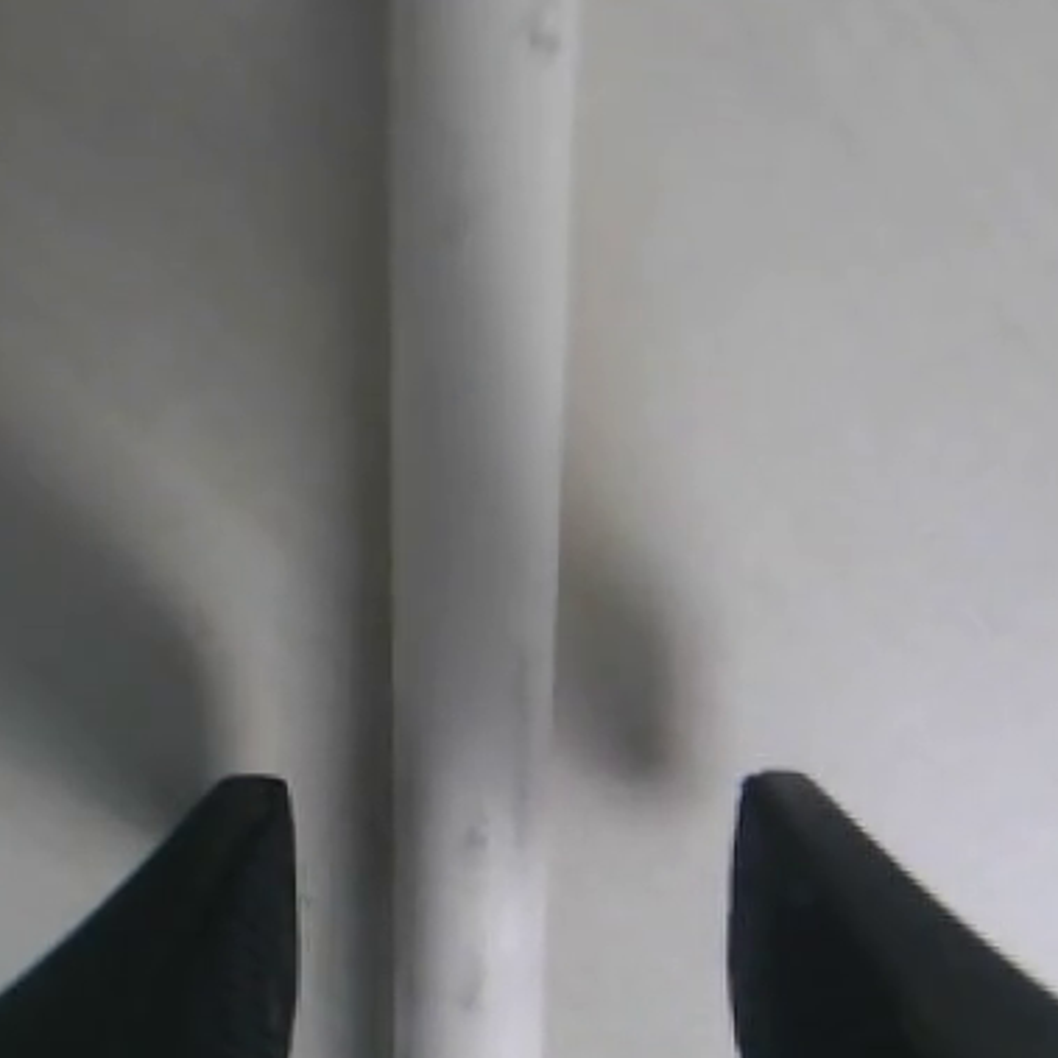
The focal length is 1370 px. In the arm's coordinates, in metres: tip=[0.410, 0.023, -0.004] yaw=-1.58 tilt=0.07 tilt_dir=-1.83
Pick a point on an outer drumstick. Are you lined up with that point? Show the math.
Outer drumstick: at (481, 439)
Going straight down, the gripper lands at: (514, 827)
Gap right in the image ≈ -0.003 m
Gap up in the image ≈ 0.037 m
Image right, in the arm's axes = (cos(yaw), sin(yaw)) = (cos(-1.58), sin(-1.58)) = (-0.009, -1.000)
Image up, in the arm's axes = (-sin(yaw), cos(yaw)) = (1.000, -0.009)
Move = gap right × image right + gap up × image up = -0.003 × (-0.009, -1.000) + 0.037 × (1.000, -0.009) = (0.037, 0.003) m
New position = tip + move = (0.410, 0.023) + (0.037, 0.003) = (0.447, 0.026) m
Distance to move = √(0.037² + 0.003²) = 0.037 m
Lined up (within 0.02 m)? 0.037 ≥ 0.02, so no
